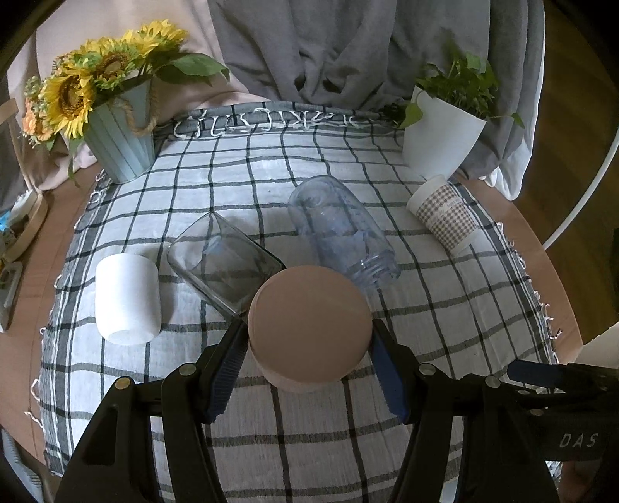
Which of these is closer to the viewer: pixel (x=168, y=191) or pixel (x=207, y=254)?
pixel (x=207, y=254)
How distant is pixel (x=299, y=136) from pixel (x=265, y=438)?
459 millimetres
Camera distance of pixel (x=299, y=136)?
406 millimetres
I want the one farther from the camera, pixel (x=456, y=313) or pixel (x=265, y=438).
pixel (x=456, y=313)
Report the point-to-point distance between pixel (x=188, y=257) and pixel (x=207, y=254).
16 millimetres
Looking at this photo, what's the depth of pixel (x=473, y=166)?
395 millimetres
